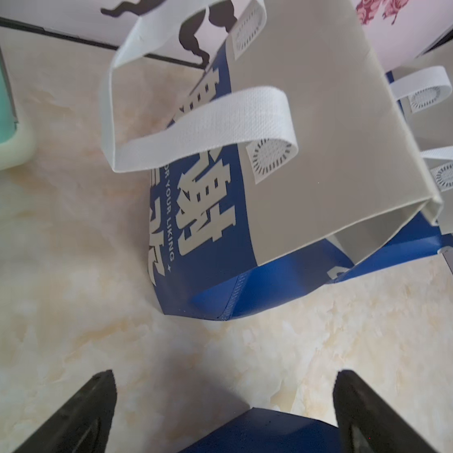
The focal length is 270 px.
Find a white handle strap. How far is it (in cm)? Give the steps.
Pixel: (425, 87)
Edge pixels: (415, 72), (428, 106)
Apparent size = sqrt((428 - 415)**2 + (106 - 72)**2) = 36 px
Actual size ~ 3.6 cm
Depth = focal length * actual size / apparent size = 270 * 3.6 / 36 = 27.0 cm
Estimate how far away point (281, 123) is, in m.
0.13
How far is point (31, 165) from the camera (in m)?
0.28
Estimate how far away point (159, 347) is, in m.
0.28
